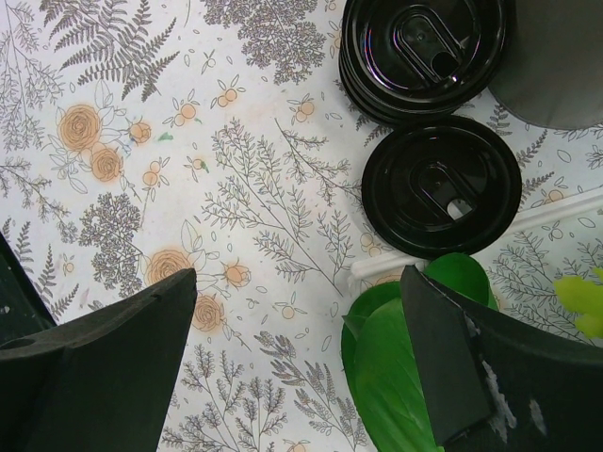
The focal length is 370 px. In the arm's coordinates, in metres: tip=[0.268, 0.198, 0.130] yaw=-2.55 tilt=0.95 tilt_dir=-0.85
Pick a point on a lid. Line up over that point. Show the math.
Lid: pixel (443, 178)
Going straight down, the gripper lands at: (330, 268)
Error right in the image: about 0.074 m
Error up in the image: about 0.058 m
Image right, in the arm's axes = (cos(yaw), sin(yaw)) = (cos(-2.55), sin(-2.55)) = (-0.830, -0.558)
Image up, in the arm's axes = (-sin(yaw), cos(yaw)) = (0.558, -0.830)
Move = error right * image right + error up * image up = 0.074 * (-0.830, -0.558) + 0.058 * (0.558, -0.830) = (-0.029, -0.089) m
Goal = tip + move = (0.268, 0.198) + (-0.029, -0.089) = (0.239, 0.109) m
Distance to move = sqrt((-0.029)^2 + (-0.089)^2) = 0.094 m
Lined up before moving (within 0.02 m)? 0.094 >= 0.02, so no
